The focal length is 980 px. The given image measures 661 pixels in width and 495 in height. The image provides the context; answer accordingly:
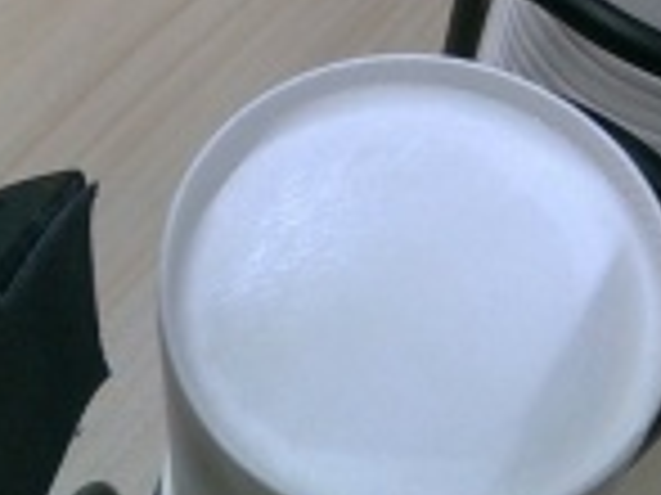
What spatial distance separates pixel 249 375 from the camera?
105 mm

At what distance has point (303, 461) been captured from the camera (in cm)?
10.0

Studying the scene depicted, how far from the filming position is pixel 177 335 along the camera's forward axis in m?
0.106

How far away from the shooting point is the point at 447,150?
0.119 m

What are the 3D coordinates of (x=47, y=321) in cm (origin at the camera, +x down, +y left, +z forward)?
(0.6, 2.5, 8.7)

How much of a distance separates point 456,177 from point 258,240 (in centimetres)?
2.5

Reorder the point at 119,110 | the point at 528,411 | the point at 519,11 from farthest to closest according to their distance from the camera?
1. the point at 119,110
2. the point at 519,11
3. the point at 528,411

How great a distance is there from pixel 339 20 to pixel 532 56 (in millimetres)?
130

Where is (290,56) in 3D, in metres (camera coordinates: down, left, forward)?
(-0.059, 0.012, 0.297)

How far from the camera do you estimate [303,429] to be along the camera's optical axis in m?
0.102

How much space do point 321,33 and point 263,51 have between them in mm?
19

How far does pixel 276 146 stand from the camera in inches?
4.66

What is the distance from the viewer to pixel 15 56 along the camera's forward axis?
293 mm

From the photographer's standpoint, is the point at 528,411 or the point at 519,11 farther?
the point at 519,11

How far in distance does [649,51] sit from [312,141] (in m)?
0.057

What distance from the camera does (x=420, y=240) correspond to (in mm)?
113

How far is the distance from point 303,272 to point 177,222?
0.051ft

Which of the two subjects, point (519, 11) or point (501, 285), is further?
point (519, 11)

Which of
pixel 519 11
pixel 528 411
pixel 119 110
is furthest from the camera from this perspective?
pixel 119 110

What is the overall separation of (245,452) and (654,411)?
4.3 cm

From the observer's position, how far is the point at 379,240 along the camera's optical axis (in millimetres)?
113

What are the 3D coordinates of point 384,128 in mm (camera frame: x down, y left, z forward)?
(-15, -7, 120)
